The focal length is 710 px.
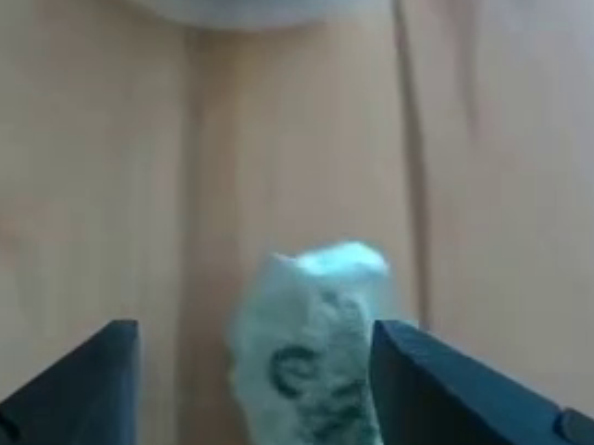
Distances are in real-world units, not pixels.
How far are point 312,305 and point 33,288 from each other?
0.048m

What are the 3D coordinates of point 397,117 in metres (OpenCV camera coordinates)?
(0.019, -0.021, 0.146)

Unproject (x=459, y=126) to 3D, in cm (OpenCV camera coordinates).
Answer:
(3.2, -1.9, 14.8)

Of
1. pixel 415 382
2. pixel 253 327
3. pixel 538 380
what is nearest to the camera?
pixel 415 382

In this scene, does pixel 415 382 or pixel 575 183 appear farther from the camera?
pixel 575 183

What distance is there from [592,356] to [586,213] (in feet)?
0.092

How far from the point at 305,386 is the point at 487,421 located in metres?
0.041

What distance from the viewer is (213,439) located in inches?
4.67

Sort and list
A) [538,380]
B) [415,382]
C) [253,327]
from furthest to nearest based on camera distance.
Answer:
[538,380] > [253,327] > [415,382]

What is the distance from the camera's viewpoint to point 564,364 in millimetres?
137

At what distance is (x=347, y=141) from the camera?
14.2 cm

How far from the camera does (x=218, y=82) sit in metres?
0.140

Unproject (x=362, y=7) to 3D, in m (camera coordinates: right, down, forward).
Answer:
(0.013, -0.045, 0.152)

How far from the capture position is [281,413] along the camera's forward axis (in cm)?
11.3

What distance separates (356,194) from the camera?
139mm

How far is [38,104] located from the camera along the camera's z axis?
5.14 inches

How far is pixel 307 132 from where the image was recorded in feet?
0.462

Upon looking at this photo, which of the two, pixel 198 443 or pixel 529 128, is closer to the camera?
pixel 198 443

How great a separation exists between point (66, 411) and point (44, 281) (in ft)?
0.174

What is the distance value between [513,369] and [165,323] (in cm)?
6.3

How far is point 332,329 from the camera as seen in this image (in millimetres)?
116
